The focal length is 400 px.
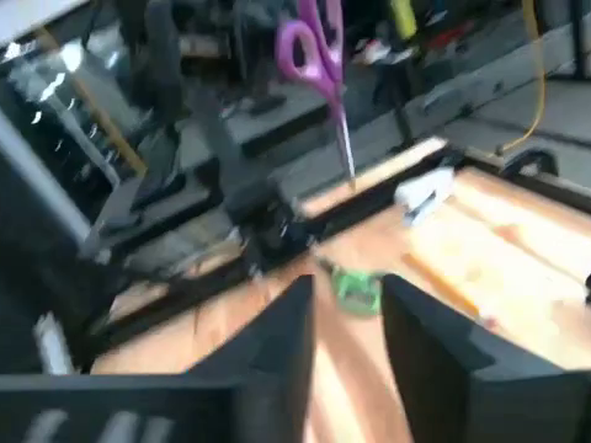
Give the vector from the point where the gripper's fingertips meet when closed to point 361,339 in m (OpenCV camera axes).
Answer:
(0.062, 0.120, 0.359)

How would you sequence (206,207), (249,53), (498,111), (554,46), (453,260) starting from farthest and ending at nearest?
(554,46) > (498,111) > (206,207) > (453,260) > (249,53)

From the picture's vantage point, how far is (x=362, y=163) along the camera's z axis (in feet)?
10.57

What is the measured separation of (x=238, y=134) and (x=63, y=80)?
292.5 centimetres

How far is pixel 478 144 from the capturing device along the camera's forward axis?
8.966 ft

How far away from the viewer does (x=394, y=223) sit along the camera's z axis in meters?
0.65

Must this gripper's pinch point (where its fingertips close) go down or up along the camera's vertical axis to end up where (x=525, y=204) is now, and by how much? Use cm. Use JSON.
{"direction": "up", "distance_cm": 4.2}

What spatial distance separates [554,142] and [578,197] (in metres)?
2.24

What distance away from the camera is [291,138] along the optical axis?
102.0 cm

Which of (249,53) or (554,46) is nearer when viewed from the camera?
(249,53)

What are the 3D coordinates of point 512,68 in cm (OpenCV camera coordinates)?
(194.9, -137.5, 345.8)

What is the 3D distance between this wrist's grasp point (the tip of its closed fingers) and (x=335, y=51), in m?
0.27

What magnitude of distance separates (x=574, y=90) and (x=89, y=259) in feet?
11.15

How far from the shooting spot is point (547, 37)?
363.1cm

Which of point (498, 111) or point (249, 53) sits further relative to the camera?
point (498, 111)

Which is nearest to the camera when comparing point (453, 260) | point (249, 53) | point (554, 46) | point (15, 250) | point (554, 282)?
point (249, 53)

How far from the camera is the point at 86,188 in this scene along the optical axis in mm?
3456

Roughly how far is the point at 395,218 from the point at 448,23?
201.1cm

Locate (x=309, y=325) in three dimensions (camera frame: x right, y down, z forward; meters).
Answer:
(0.003, 0.022, 0.085)

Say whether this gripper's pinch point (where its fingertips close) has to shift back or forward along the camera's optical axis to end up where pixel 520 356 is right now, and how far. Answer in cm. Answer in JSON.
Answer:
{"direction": "back", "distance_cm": 4.8}

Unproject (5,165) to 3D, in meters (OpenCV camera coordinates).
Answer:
(-2.042, -0.395, 2.884)

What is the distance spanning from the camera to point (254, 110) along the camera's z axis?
119.4cm

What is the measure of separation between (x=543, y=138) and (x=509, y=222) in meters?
2.35

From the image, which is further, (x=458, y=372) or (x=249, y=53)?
(x=249, y=53)

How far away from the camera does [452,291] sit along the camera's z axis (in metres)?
0.47

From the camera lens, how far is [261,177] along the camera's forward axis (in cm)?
62.5

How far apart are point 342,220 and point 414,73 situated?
3.27 m
